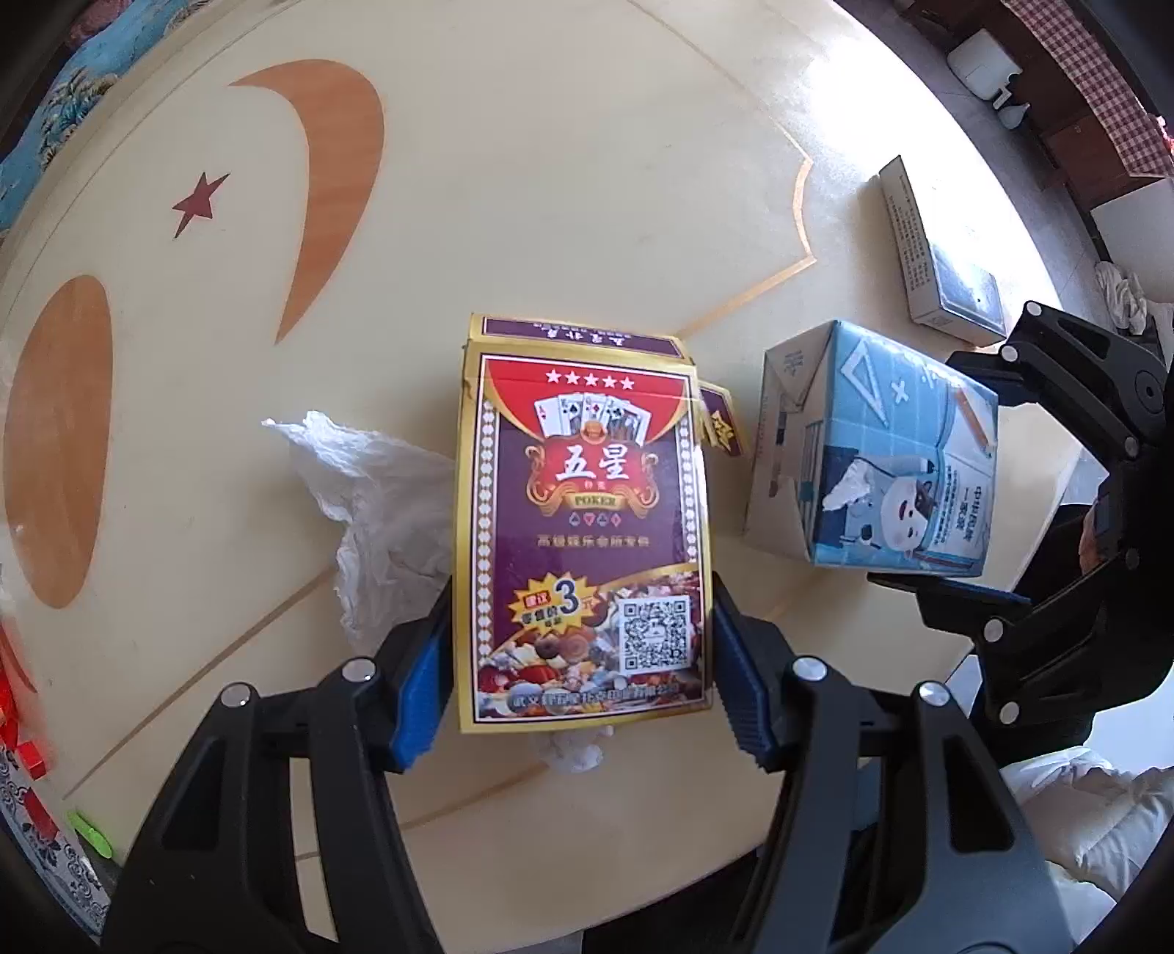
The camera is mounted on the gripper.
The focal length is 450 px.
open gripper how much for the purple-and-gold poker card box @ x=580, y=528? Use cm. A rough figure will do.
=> A gripper closing on the purple-and-gold poker card box @ x=580, y=528 needs an opening of about 6 cm.
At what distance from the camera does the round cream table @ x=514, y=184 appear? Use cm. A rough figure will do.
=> The range from the camera to the round cream table @ x=514, y=184 is 14 cm.
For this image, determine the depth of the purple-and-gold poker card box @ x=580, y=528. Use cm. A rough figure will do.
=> Measured from the camera, the purple-and-gold poker card box @ x=580, y=528 is 10 cm away.
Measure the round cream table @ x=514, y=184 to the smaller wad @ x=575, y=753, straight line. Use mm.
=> The segment joining the round cream table @ x=514, y=184 and the smaller wad @ x=575, y=753 has a length of 190 mm.
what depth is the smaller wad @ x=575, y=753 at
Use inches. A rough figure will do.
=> The camera is separated from the smaller wad @ x=575, y=753 by 5 in.
